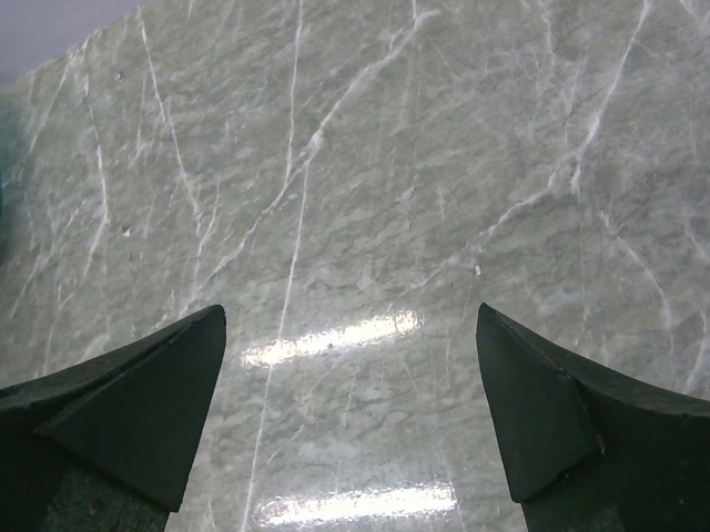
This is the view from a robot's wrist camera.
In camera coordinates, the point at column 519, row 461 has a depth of 10.7 centimeters.
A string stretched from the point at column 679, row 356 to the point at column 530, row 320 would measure 8.7 centimeters.
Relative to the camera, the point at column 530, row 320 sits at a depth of 29.7 centimeters.
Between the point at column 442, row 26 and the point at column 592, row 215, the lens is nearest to the point at column 592, row 215.
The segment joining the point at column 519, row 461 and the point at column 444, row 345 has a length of 21.0 centimeters.
